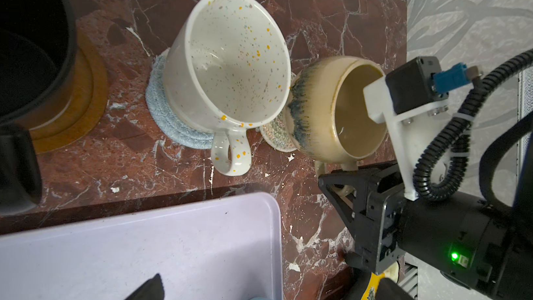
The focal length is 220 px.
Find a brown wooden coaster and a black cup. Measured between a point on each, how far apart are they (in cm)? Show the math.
Brown wooden coaster: at (89, 95), depth ≈ 18.0 cm
Black cup: at (7, 55), depth ≈ 15.1 cm
Difference in the image plane ≈ 3.7 cm
Depth difference = 18.0 − 15.1 = 2.9 cm
Straight-line distance = √(difference in the image plane² + depth difference²) = √(3.7² + 2.9²) = 4.7 cm
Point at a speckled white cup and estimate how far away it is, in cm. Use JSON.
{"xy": [227, 71], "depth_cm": 24.5}
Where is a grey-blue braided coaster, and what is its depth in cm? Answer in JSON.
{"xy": [163, 119], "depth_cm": 21.8}
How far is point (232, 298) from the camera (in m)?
0.273
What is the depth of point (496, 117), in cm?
49.3
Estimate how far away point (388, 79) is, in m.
0.165
